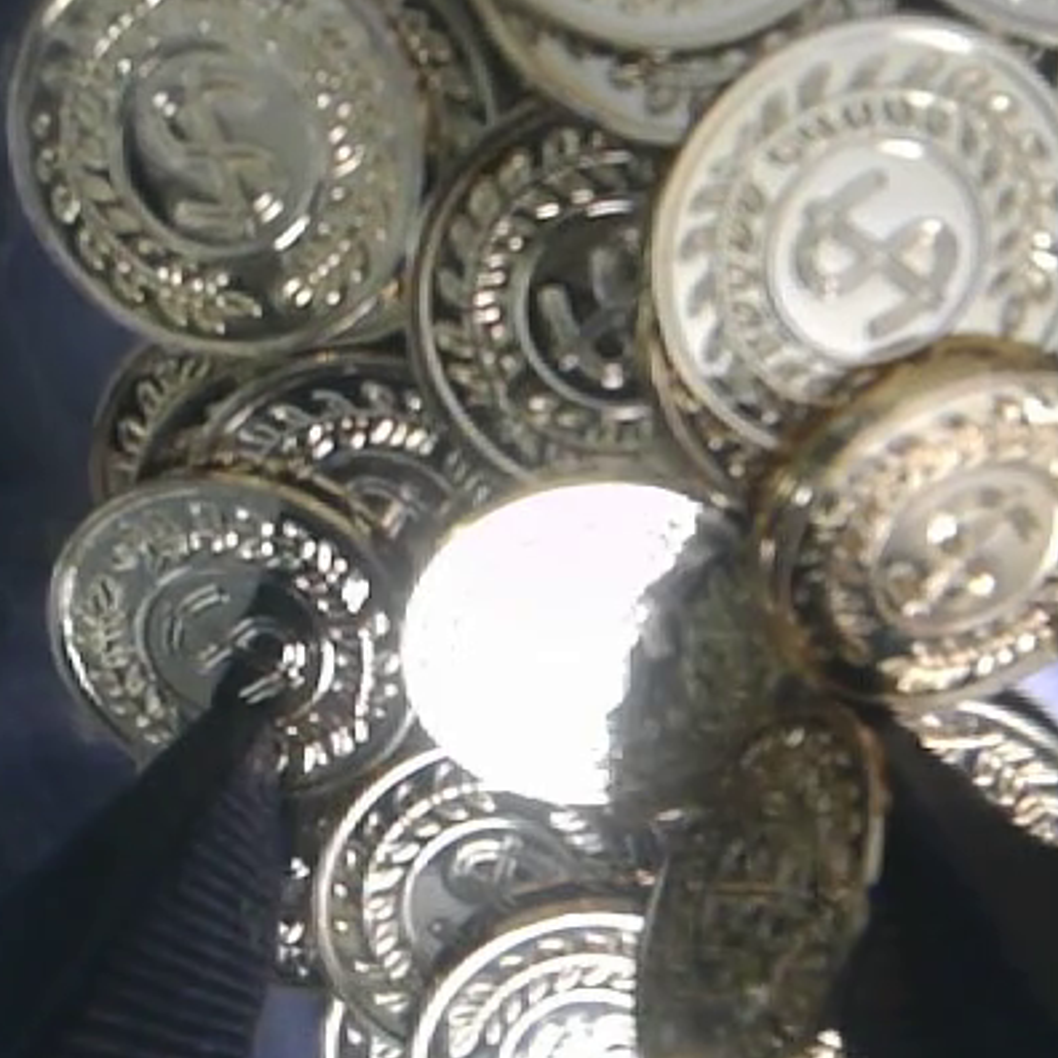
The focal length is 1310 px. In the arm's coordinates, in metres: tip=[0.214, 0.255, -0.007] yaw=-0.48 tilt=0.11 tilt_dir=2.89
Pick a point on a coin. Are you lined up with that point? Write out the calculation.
Coin: at (220, 116)
Where the gripper would land: (550, 809)
Gap right in the image ≈ -0.029 m
Gap up in the image ≈ 0.060 m
Image right, in the arm's axes = (cos(yaw), sin(yaw)) = (cos(-0.48), sin(-0.48)) = (0.887, -0.462)
Image up, in the arm's axes = (-sin(yaw), cos(yaw)) = (0.462, 0.887)
Move = gap right × image right + gap up × image up = -0.029 × (0.887, -0.462) + 0.060 × (0.462, 0.887) = (0.002, 0.067) m
Goal = tip + move = (0.214, 0.255) + (0.002, 0.067) = (0.216, 0.322) m
Distance to move = √(0.002² + 0.067²) = 0.067 m
Lined up (within 0.02 m)? 0.067 ≥ 0.02, so no
